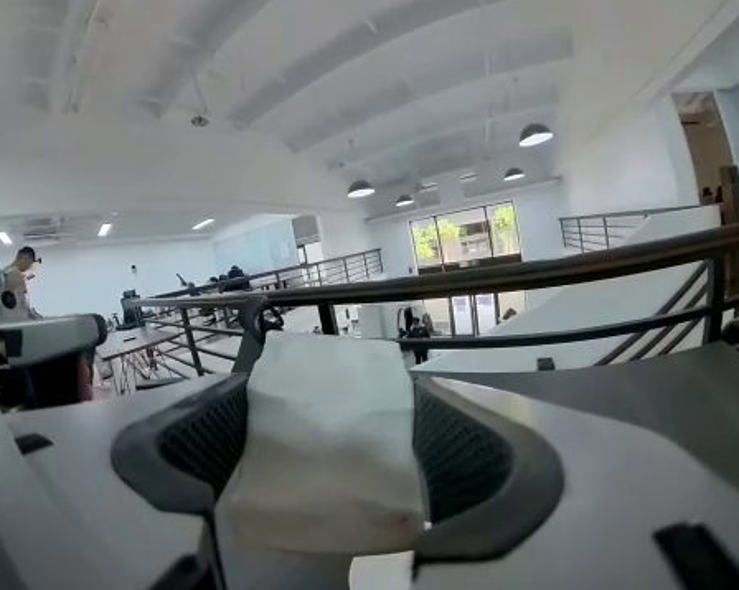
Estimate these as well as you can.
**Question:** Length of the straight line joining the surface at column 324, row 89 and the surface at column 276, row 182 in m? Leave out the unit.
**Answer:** 2.04

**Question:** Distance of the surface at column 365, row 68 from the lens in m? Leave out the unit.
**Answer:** 2.84

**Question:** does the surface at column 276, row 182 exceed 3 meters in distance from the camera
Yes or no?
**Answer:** yes

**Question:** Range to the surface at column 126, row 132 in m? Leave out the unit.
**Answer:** 1.97

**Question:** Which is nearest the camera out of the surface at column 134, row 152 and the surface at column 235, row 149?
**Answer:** surface at column 134, row 152

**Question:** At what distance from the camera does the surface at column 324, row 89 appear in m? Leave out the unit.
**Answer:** 3.17

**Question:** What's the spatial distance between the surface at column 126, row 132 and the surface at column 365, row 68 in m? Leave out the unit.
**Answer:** 3.65

